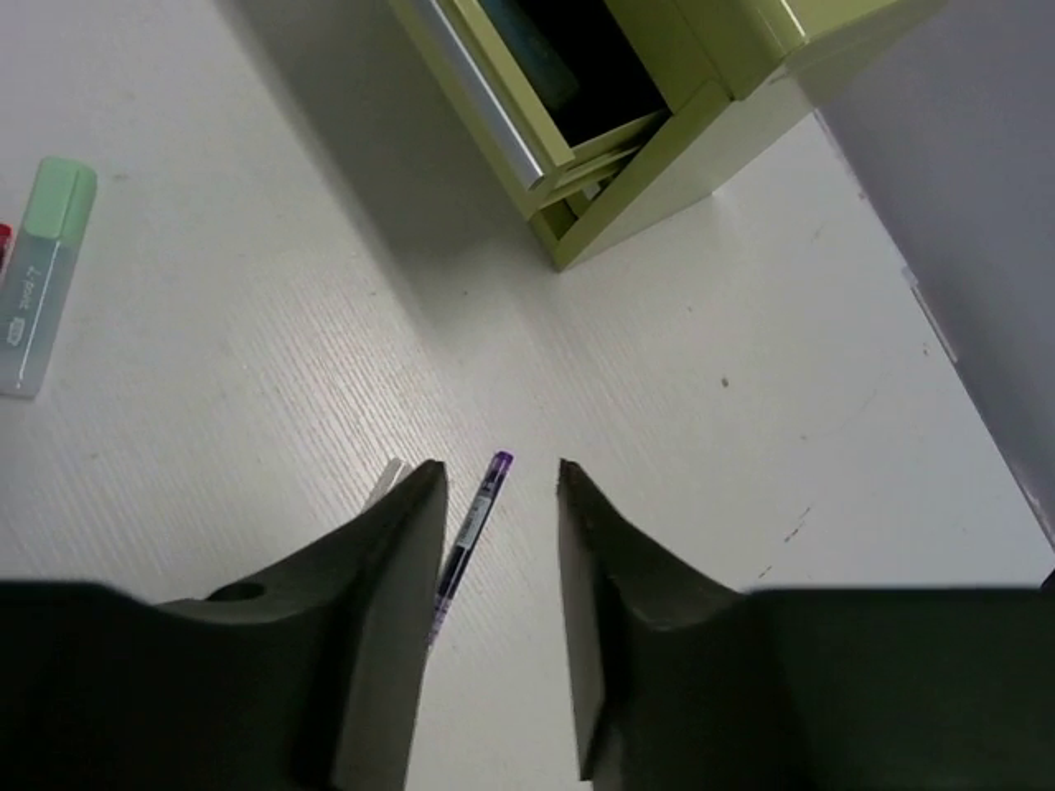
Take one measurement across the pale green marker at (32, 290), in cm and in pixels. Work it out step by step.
Actual size ≈ 11.6 cm
Endpoints: (4, 394), (69, 161)
Size in pixels = sqrt((69 - 4)^2 + (394 - 161)^2) = 242 px
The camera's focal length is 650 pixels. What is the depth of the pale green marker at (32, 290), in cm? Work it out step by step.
Depth = focal length * actual size / size in pixels = 650 * 11.6 / 242 = 31.2 cm
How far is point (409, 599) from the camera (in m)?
0.103
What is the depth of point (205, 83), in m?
0.357
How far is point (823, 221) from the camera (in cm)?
51.1
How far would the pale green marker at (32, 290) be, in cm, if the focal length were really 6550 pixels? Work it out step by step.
Depth = focal length * actual size / size in pixels = 6550 * 11.6 / 242 = 314.0 cm
